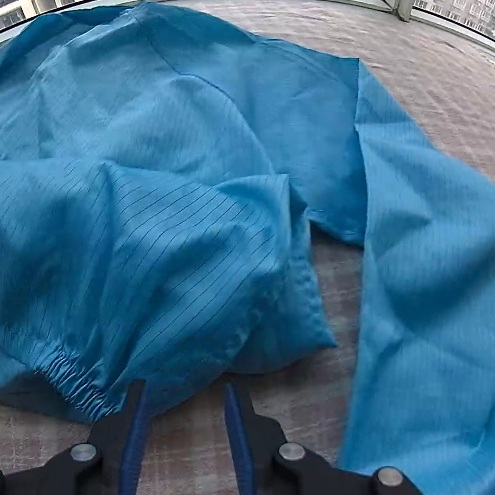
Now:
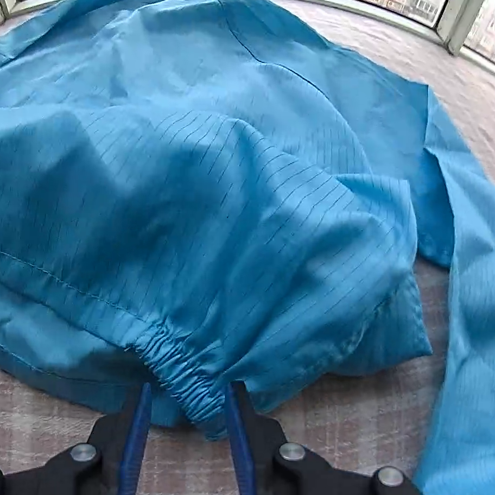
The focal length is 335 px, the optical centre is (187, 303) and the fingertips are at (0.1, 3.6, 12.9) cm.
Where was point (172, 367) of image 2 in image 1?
[71, 384]
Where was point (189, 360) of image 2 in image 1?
[82, 376]
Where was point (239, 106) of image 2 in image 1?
[146, 129]
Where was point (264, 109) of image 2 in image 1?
[172, 126]
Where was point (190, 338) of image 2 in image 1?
[80, 359]
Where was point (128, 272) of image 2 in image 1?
[35, 309]
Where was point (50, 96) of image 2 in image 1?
out of view
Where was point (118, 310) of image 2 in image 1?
[32, 340]
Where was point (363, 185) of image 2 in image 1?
[244, 189]
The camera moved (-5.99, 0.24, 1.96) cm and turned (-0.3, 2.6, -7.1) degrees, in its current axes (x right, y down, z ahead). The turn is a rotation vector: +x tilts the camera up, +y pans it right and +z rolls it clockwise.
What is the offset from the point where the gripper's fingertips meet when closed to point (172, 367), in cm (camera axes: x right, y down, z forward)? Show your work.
Same point in image 1: (71, 384)
Lens distortion: small
Corrected for the turn = (71, 384) rotated by (0.3, -2.6, 7.1) degrees = (45, 367)
Disparity in x = 45 − 172 = -127 px
Pixels from centre = 45 − 187 = -142 px
Depth = (focal length × move right − pixels from centre × move ahead) / disparity = (335 × (-5.99) − (-142) × 1.96) / (-127) = (-2006.65 − (-278.32)) / (-127) = -1728.33 / (-127) = 13.6 cm
Right of the camera = (x − centre x) × depth / focal length = (172 − 187) × 13.6 / 335 = -0.6 cm
Down from the camera = (y − centre y) × depth / focal length = (367 − 303) × 13.6 / 335 = 2.6 cm
Offset = (right, down, depth) − fingertips = (-0.6, 2.6, 13.6) − (0.1, 3.6, 12.9) = (-0.7, -1.0, 0.7) cm
Between the fingers? maybe
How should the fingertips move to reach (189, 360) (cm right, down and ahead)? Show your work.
Same point in image 1: (82, 376)
Lens distortion: small
Corrected for the turn = (82, 376) rotated by (0.3, -2.6, 7.1) degrees = (57, 361)
Disparity in x = 57 − 189 = -132 px
Pixels from centre = 57 − 187 = -130 px
Depth = (focal length × move right − pixels from centre × move ahead) / disparity = (335 × (-5.99) − (-130) × 1.96) / (-132) = (-2006.65 − (-254.8)) / (-132) = -1751.85 / (-132) = 13.3 cm
Right of the camera = (x − centre x) × depth / focal length = (189 − 187) × 13.3 / 335 = 0.1 cm
Down from the camera = (y − centre y) × depth / focal length = (360 − 303) × 13.3 / 335 = 2.3 cm
Offset = (right, down, depth) − fingertips = (0.1, 2.3, 13.3) − (0.1, 3.6, 12.9) = (0.0, -1.3, 0.4) cm
Between the fingers? maybe
